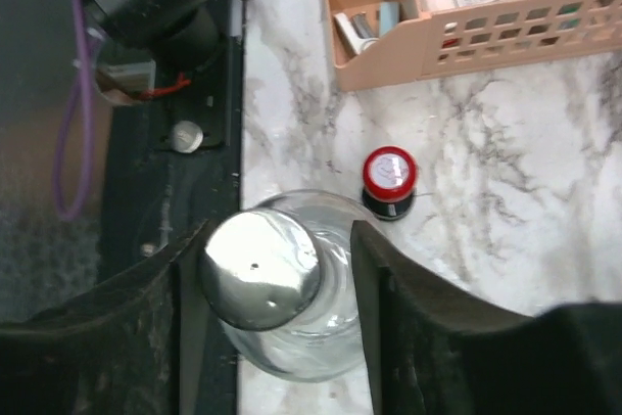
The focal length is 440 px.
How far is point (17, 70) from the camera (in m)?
0.438
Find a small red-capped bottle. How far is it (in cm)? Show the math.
Location: (390, 165)
Edges: (363, 182), (415, 184)
Apparent size = sqrt((415 - 363)**2 + (184 - 182)**2) = 52 px
Physical size ~ 3.2 cm
Depth = focal length * physical size / apparent size = 440 * 3.2 / 52 = 27.1 cm
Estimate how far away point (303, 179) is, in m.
0.366
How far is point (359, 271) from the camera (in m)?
0.121
